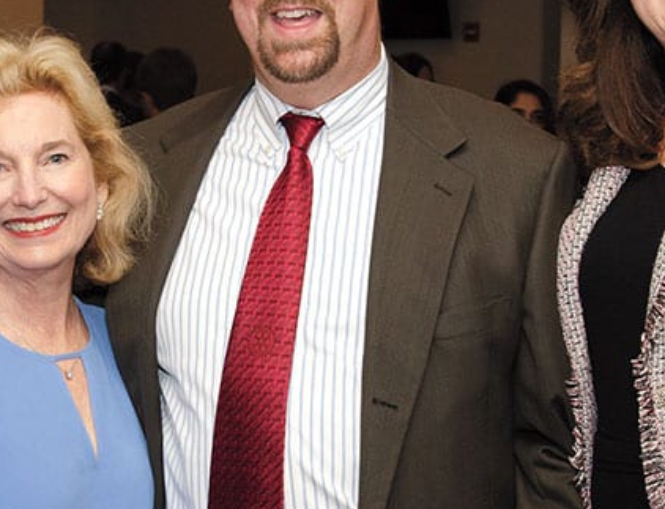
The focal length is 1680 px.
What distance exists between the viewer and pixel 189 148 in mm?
2535

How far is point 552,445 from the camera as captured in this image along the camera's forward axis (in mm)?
2309

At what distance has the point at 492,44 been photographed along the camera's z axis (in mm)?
11764

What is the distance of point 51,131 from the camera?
2.21 metres

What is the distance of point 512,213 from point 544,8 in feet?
30.8

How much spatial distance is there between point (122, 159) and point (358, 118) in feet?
1.16

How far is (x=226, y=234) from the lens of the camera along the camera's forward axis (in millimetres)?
2393

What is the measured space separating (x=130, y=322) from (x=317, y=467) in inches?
14.0

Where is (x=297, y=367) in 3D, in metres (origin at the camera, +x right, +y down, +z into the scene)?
(-0.05, 0.15, 2.27)

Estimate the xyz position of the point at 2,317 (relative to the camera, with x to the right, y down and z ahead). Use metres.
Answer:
(-0.44, 0.08, 2.22)

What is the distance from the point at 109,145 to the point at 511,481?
72 cm

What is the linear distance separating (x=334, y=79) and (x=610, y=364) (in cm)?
57

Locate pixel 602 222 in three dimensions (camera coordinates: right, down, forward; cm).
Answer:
(36, -4, 227)

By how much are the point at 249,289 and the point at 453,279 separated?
28 cm

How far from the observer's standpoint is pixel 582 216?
2.31m

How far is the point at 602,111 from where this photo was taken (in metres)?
2.37

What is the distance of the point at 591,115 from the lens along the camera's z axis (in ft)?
7.86

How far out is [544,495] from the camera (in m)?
2.29

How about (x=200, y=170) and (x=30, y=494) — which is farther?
(x=200, y=170)
